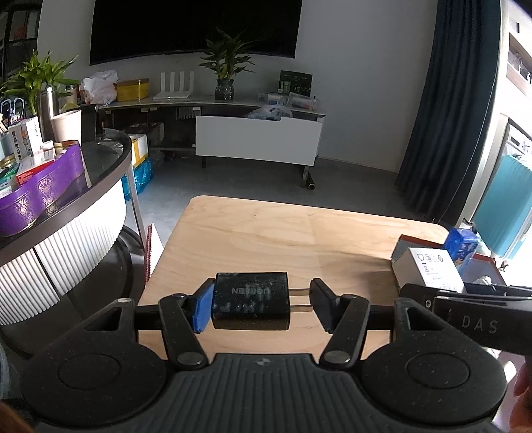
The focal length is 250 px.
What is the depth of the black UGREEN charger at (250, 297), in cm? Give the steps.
Actual size ~ 3.3 cm
Edge pixels: (250, 272), (251, 330)
Size in pixels = sqrt((251 - 250)**2 + (330 - 272)**2) = 58 px
Distance from the camera = focal length * actual size / size in pixels = 250 * 3.3 / 58 = 14.2 cm
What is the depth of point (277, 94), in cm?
118.2
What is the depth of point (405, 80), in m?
1.192
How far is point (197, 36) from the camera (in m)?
1.068
